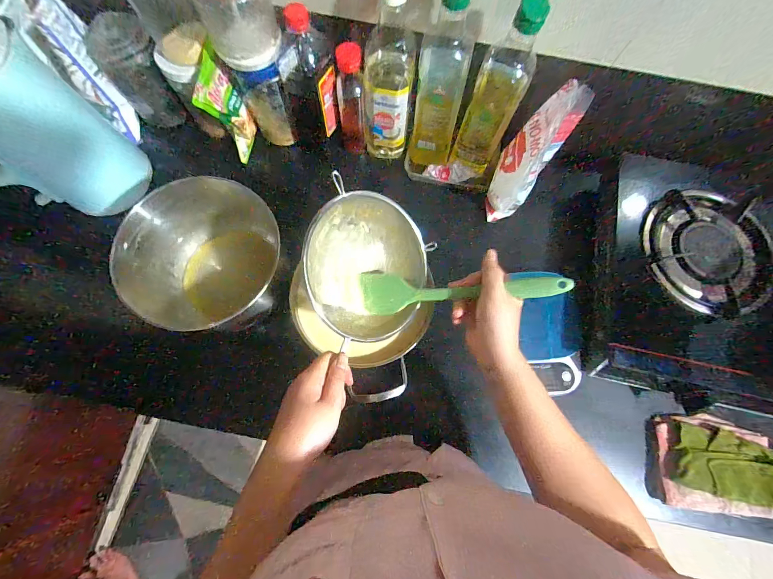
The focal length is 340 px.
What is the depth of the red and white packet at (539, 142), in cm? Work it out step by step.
Opposite edges: (581, 83), (486, 220)
Real span ≈ 27.2 cm
Span in the image = √((581 - 486)² + (220 - 83)²) = 167 px
Distance = focal length · real span / span in the image = 340 · 27.2 / 167 = 55.4 cm
